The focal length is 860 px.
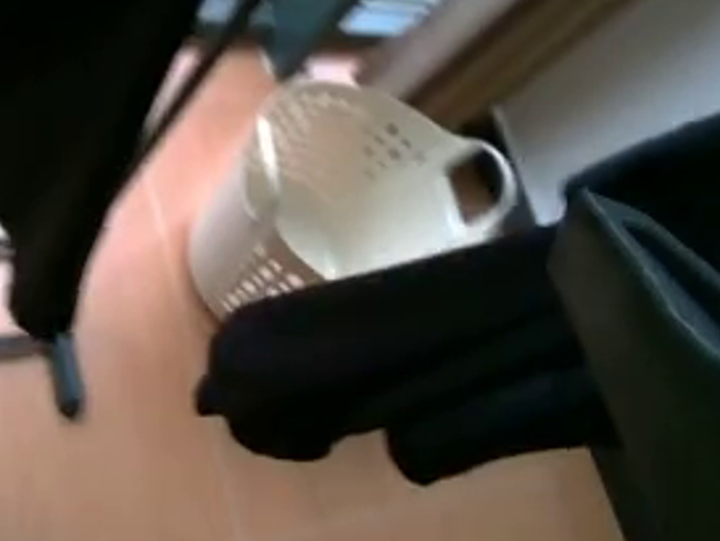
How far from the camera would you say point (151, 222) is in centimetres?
146.4

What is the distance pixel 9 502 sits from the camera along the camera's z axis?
1146 millimetres

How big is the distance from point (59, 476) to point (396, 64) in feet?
3.37

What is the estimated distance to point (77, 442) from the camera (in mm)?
1238

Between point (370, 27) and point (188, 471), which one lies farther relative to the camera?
point (370, 27)

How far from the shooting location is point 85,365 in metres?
1.29

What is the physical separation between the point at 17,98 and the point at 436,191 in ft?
3.34

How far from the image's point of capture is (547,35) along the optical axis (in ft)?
5.41

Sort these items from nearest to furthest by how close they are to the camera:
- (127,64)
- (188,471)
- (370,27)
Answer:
(127,64) → (188,471) → (370,27)

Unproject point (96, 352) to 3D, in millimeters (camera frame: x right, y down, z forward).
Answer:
(-414, 130, 1311)

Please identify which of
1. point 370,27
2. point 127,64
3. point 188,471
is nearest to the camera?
point 127,64

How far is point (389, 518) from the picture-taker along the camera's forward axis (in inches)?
59.66

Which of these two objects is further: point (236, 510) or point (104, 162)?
point (236, 510)

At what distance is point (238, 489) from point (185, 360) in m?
0.23

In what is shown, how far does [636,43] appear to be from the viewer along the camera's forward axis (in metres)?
1.73

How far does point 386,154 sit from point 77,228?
3.312 feet

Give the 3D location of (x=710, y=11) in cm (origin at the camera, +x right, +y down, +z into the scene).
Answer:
(58.8, -44.5, 161.3)

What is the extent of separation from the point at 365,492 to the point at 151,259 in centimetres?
54.0

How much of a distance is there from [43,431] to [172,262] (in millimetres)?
382

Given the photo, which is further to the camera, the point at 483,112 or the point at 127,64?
the point at 483,112

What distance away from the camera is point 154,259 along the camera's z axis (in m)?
1.44

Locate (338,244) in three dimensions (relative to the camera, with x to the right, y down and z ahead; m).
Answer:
(-0.044, -0.050, 1.633)

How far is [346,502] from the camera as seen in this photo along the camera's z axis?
1477 mm
